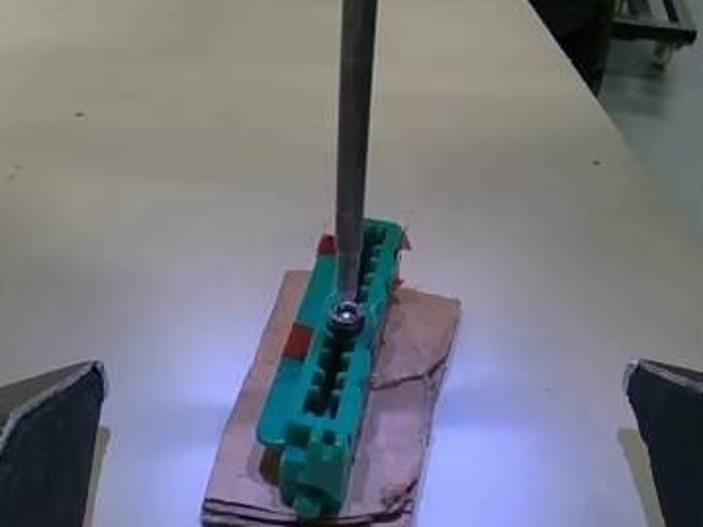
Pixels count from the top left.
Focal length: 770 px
Operator: For this image, determine the depth of the spot at pixel column 273, row 347.
A. 4.8 in
B. 2.5 in
Robot: A.
Operator: From the camera, how far is the spot at pixel column 300, row 482?
A. 3.6 in
B. 2.2 in
Robot: A.
Operator: Does the camera see the spot at pixel column 175, row 112 from a shorter distance than the spot at pixel column 77, row 449?
A. No
B. Yes
Robot: A.
